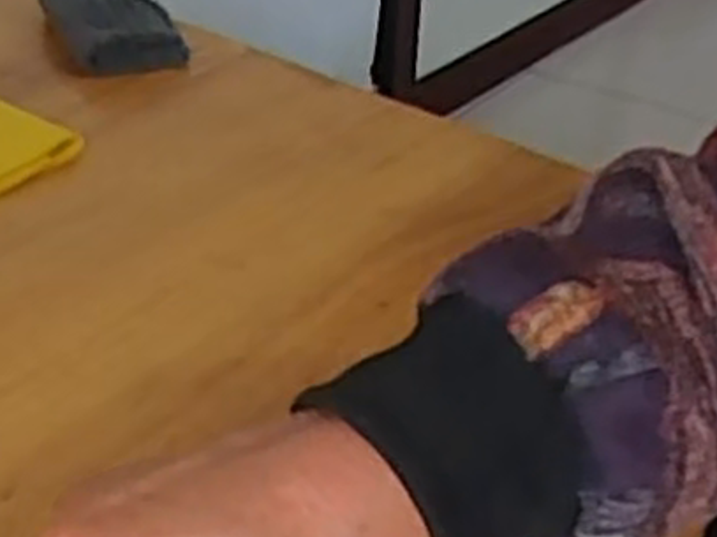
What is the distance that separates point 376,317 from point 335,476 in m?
0.241

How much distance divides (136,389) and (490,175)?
23.1 centimetres

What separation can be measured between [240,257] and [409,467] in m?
0.275

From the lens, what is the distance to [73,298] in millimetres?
505

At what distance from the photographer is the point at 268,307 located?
0.512 meters

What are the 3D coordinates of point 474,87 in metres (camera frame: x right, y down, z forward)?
(0.150, -0.243, 1.708)

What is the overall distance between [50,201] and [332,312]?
150 mm

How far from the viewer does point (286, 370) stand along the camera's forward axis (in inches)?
18.89

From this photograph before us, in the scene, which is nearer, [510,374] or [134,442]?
[510,374]

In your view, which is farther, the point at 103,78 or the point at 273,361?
the point at 103,78

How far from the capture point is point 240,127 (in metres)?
0.643

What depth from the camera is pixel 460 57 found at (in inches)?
65.92

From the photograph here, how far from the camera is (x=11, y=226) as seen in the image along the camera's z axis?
21.49 inches

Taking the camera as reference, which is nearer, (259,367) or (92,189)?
(259,367)

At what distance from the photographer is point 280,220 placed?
568 millimetres

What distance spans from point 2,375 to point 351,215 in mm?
188

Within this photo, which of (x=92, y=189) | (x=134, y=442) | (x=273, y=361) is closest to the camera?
(x=134, y=442)

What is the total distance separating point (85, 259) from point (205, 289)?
0.057 m

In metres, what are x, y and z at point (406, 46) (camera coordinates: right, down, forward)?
(0.053, -0.267, 1.524)

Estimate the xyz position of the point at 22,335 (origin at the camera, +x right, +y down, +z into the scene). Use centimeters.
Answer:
(-13.5, 2.7, 48.2)

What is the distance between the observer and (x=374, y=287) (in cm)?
52.9

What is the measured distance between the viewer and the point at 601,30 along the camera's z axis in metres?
1.885

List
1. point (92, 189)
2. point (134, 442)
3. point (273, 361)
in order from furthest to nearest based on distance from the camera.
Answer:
1. point (92, 189)
2. point (273, 361)
3. point (134, 442)
